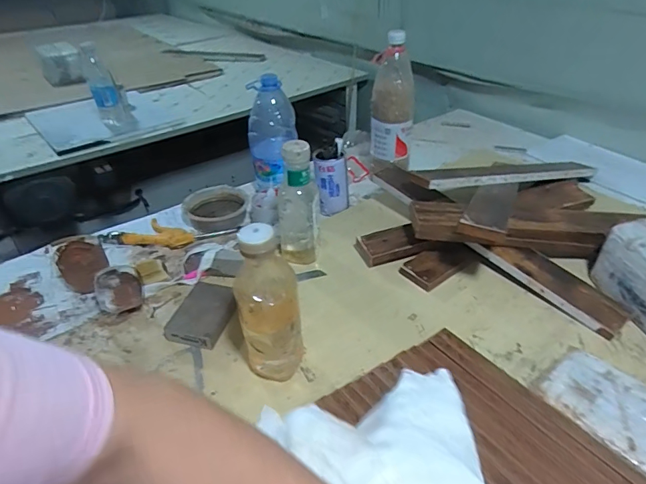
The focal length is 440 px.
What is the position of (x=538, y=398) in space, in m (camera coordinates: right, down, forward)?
(0.227, 0.165, 0.459)

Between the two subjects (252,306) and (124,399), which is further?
(252,306)

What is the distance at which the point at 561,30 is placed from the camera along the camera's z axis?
46.51 inches

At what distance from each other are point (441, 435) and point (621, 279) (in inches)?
16.18

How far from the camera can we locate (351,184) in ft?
3.253

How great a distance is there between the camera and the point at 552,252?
710mm

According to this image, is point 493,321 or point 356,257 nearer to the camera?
point 493,321

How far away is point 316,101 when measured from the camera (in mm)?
1507

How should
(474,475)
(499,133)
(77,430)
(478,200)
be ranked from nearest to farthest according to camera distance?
1. (77,430)
2. (474,475)
3. (478,200)
4. (499,133)

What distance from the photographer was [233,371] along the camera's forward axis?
0.572 metres

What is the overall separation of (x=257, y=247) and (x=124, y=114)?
1080mm

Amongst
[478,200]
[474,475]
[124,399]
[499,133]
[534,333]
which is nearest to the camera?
[124,399]

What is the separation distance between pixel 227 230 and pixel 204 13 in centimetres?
148.5

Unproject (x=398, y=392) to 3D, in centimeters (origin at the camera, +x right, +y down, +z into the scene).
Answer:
(7.7, 15.5, 44.9)

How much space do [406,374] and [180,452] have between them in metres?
0.276

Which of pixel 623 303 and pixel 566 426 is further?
pixel 623 303

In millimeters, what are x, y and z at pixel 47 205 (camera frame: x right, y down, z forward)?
(-771, -102, 1221)

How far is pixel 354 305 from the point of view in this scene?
0.653m

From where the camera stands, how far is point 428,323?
625mm

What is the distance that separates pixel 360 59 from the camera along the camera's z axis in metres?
1.448

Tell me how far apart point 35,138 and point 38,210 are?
197 millimetres

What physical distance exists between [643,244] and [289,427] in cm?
53.9

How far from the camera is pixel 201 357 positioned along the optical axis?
23.30 inches
